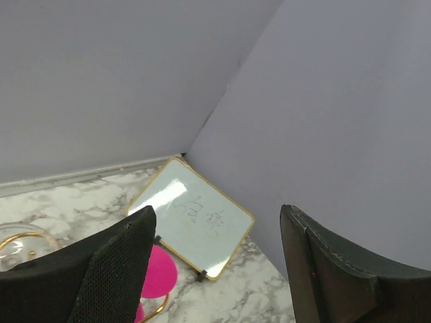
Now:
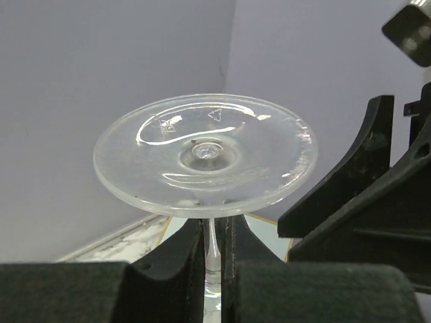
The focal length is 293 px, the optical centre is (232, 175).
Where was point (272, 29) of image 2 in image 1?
[298, 48]
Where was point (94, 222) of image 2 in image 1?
[82, 154]
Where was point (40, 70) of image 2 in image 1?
[106, 9]
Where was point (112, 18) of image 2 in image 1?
out of view
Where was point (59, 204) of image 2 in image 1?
[63, 130]
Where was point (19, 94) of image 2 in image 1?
[80, 24]
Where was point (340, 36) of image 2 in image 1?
[349, 83]
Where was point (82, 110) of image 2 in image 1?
[121, 55]
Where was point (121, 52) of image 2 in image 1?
[175, 18]
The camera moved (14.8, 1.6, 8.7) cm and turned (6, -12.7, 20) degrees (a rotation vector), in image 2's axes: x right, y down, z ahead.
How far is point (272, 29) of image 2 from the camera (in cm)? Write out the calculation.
In image 1: (298, 48)
Lens distortion: small
Corrected for the turn = (298, 48) rotated by (-6, 12.7, -20) degrees = (320, 50)
Disparity in x = 320 - 272 = 48 px
Pixels from centre = 320 - 232 = 88 px
Depth = (focal length · move right - pixels from centre · move ahead) / disparity = (293 · 14.8 - 88 · 8.7) / 48 = (4336.4 - 765.6) / 48 = 3570.8 / 48 = 74.4 cm
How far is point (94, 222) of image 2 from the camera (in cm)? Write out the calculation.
In image 1: (82, 154)
Lens distortion: small
Corrected for the turn = (82, 154) rotated by (-6, 12.7, -20) degrees = (162, 223)
Disparity in x = 162 - 94 = 68 px
Pixels from centre = 162 - 232 = -70 px
Depth = (focal length · move right - pixels from centre · move ahead) / disparity = (293 · 14.8 - (-70) · 8.7) / 68 = (4336.4 - (-609)) / 68 = 4945.4 / 68 = 72.7 cm
